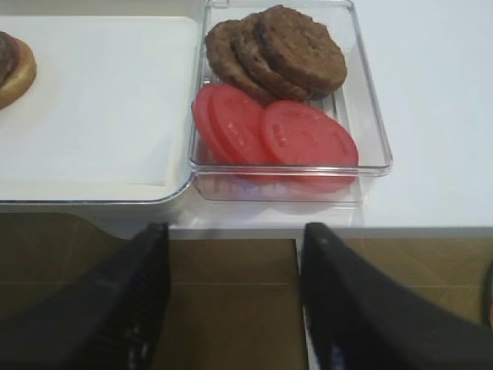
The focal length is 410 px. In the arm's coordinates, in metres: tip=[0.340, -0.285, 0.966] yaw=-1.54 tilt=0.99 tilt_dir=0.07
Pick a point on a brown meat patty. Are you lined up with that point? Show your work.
Brown meat patty: at (299, 49)
Spot straight below the gripper: (249, 355)
Gap right in the image ~ 0.046 m
Gap up in the image ~ 0.222 m
Image right, in the arm's axes = (cos(yaw), sin(yaw)) = (cos(-1.54), sin(-1.54)) = (0.031, -1.000)
Image up, in the arm's axes = (-sin(yaw), cos(yaw)) = (1.000, 0.031)
Move = gap right * image right + gap up * image up = 0.046 * (0.031, -1.000) + 0.222 * (1.000, 0.031) = (0.223, -0.039) m
Target = tip + move = (0.340, -0.285) + (0.223, -0.039) = (0.563, -0.324) m
Distance to move = sqrt(0.223**2 + (-0.039)**2) = 0.226 m
Lined up (within 0.02 m)? 0.226 >= 0.02, so no
